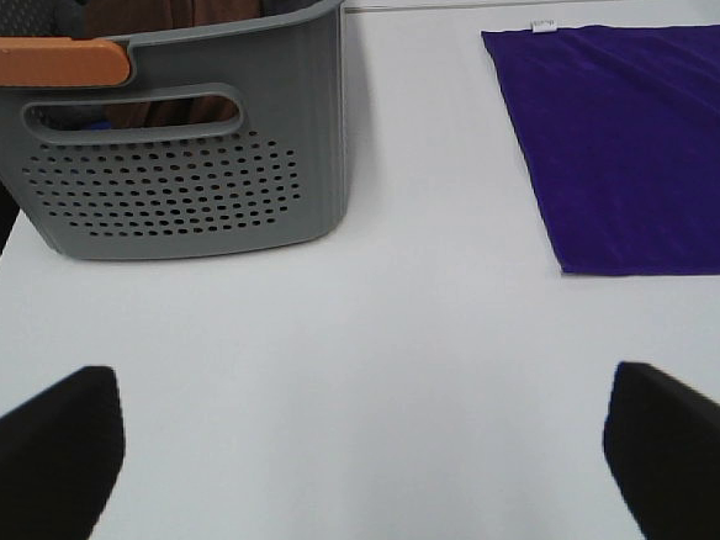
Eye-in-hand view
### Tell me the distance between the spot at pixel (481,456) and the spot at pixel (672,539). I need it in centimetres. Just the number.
27.0

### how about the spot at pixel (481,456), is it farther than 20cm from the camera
Yes

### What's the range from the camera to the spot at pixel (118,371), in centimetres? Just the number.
40.5

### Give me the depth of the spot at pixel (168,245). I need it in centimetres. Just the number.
44.2

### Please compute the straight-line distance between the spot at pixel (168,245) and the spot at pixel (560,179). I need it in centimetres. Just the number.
31.3

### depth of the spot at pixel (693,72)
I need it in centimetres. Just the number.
56.8

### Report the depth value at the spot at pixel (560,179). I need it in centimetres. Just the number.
49.7

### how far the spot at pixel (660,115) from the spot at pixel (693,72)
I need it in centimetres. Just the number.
7.3

